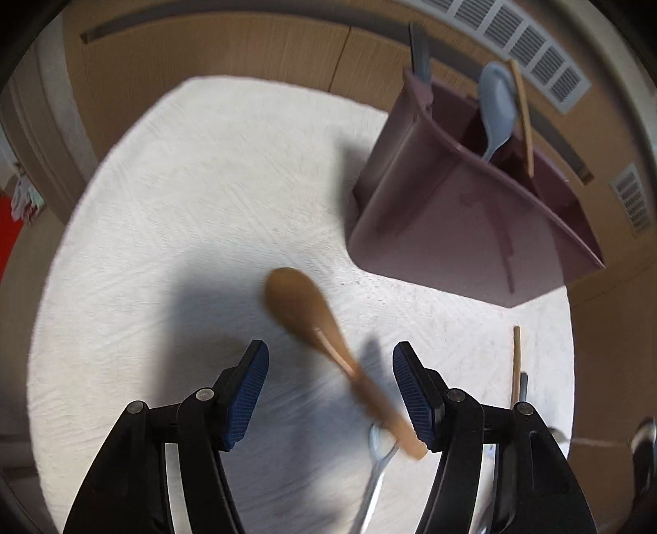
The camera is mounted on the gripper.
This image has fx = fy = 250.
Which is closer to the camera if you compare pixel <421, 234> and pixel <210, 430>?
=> Pixel <210, 430>.
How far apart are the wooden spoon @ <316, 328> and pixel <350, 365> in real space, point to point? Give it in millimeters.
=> 29 mm.
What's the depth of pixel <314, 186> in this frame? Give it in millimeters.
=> 181 mm.
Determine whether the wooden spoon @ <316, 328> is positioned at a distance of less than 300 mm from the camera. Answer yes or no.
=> Yes.
